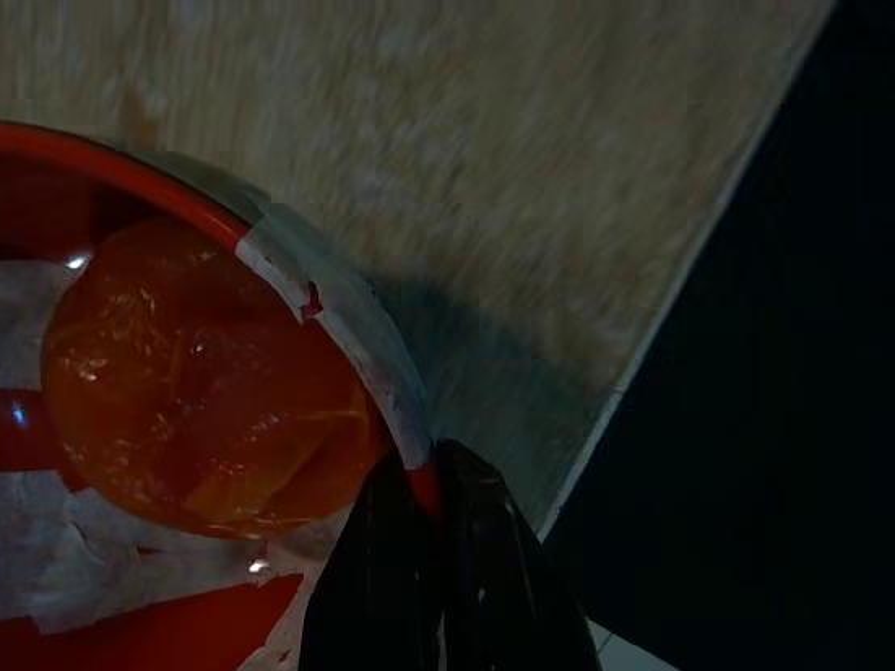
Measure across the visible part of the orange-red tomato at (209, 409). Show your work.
Actual size ≈ 6.2 cm
Endpoints: (67, 292), (333, 511)
Size in the image = √((333 − 67)² + (511 − 292)²) = 345 px
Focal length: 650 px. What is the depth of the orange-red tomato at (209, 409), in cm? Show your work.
Distance from the camera = focal length × actual size ÷ size in the image = 650 × 6.2 ÷ 345 = 11.7 cm
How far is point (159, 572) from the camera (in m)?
0.15
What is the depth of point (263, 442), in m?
0.11
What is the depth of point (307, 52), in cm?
15.4
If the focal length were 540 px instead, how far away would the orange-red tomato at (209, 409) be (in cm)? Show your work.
Distance from the camera = focal length × actual size ÷ size in the image = 540 × 6.2 ÷ 345 = 9.7 cm
